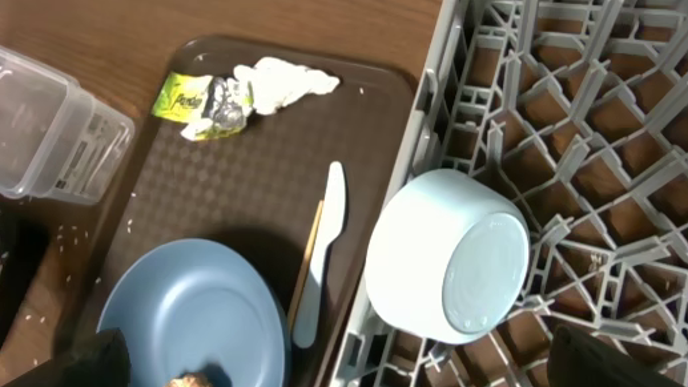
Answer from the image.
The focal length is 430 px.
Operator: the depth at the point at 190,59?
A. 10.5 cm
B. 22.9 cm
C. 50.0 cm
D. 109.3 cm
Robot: C
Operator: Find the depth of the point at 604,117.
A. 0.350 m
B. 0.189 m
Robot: A
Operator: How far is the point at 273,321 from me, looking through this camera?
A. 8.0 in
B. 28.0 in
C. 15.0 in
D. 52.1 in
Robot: C
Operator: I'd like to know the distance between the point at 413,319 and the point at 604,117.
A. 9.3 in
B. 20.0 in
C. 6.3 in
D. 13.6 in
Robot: A
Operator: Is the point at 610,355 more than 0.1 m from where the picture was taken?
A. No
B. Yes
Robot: A
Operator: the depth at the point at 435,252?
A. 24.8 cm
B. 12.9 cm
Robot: A
